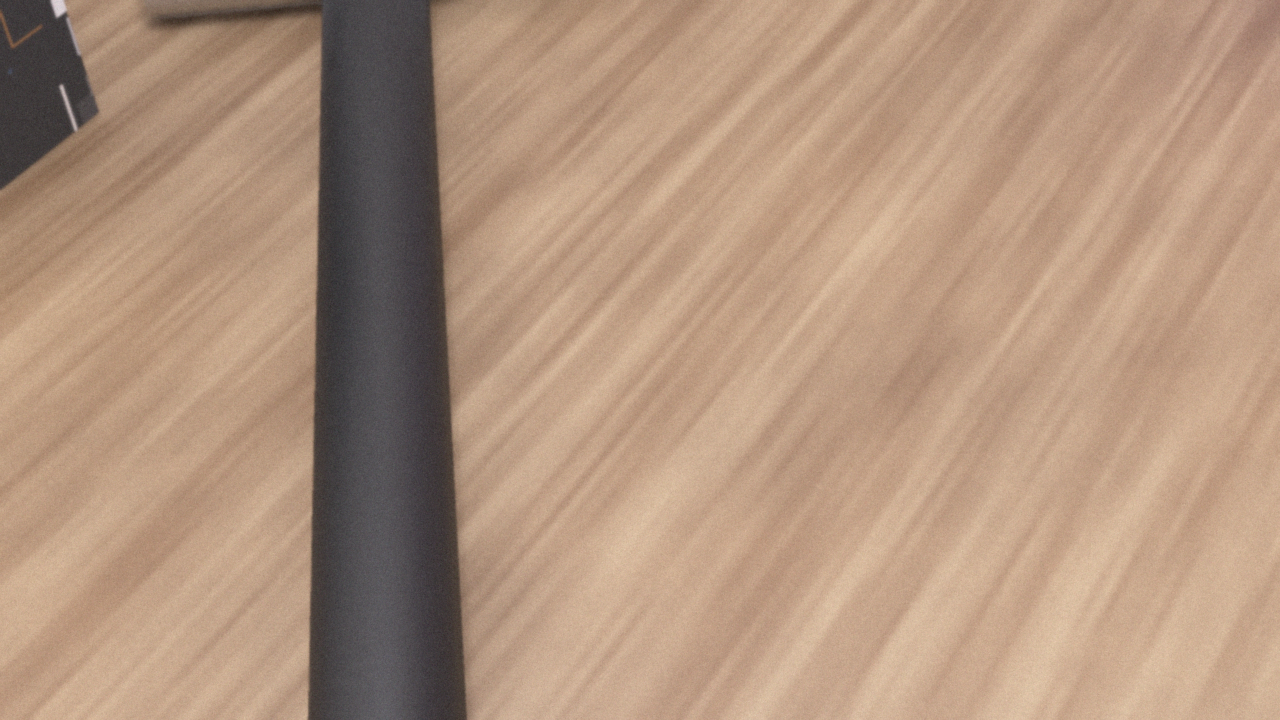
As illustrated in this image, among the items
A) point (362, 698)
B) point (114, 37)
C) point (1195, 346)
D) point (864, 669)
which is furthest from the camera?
point (114, 37)

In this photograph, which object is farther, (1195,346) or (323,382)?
(1195,346)

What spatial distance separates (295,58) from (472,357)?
0.362 feet

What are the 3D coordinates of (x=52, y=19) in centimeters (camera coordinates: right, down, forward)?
(-12.7, -7.4, 38.2)

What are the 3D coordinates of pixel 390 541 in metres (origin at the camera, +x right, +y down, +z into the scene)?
(-0.041, 0.029, 0.286)

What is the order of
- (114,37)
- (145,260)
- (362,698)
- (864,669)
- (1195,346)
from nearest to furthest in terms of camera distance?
(362,698)
(864,669)
(1195,346)
(145,260)
(114,37)

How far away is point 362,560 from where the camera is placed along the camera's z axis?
11.17 inches

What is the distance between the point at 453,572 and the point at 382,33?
14.0cm

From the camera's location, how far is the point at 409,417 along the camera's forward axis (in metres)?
0.307

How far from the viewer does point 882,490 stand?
0.323 m

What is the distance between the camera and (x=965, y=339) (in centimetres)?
34.8

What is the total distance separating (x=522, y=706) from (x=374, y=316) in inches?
3.03

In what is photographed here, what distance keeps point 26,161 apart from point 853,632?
0.704 ft

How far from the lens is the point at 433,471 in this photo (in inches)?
11.89

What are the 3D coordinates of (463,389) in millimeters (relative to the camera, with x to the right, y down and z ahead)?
(-34, 6, 343)

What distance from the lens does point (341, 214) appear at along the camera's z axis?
1.127 ft

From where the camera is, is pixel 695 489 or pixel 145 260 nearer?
pixel 695 489

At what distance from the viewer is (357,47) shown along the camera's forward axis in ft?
1.240

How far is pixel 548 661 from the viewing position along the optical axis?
300mm

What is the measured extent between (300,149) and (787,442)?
0.137 m

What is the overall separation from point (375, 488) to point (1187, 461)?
148 mm

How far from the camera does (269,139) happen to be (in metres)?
0.398

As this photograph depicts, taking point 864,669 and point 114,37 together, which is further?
point 114,37
